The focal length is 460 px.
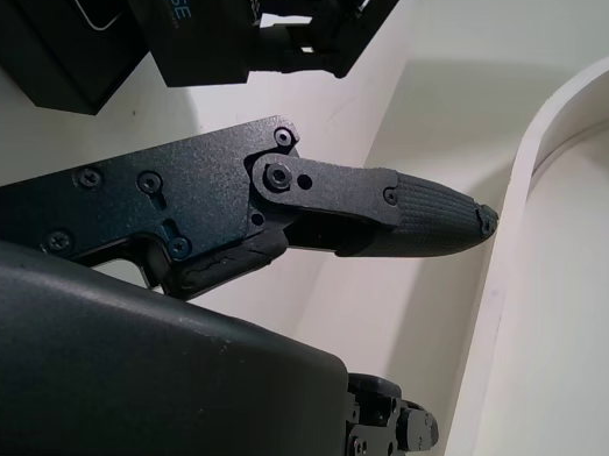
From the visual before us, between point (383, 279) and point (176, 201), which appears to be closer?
point (176, 201)

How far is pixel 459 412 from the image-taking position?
2.024ft

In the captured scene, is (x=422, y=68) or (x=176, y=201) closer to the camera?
(x=176, y=201)

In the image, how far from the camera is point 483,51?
1.03 metres

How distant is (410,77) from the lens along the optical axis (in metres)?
1.03

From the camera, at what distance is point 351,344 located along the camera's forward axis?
2.641ft

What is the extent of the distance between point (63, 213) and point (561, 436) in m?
0.81

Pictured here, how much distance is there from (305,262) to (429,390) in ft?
1.01

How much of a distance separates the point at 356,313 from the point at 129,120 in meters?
0.62

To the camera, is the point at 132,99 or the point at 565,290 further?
the point at 565,290

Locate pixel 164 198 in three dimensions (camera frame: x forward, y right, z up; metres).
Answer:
(0.081, -0.025, 0.005)

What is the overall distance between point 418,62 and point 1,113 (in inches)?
38.81

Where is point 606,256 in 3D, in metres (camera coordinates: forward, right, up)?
(0.804, 0.541, -0.051)

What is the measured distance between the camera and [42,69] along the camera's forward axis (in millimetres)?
186

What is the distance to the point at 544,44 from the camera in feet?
3.31

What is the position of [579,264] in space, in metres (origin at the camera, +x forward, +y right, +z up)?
(0.811, 0.496, -0.066)

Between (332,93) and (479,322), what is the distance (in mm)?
392

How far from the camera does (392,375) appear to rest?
775 millimetres

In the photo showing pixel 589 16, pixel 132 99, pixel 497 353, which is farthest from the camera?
pixel 589 16

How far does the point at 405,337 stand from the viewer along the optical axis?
0.80 metres

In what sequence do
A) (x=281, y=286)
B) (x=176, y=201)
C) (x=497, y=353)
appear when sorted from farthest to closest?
(x=497, y=353), (x=281, y=286), (x=176, y=201)

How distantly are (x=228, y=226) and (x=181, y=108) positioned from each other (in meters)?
0.26

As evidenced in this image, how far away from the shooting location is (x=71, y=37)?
0.18m
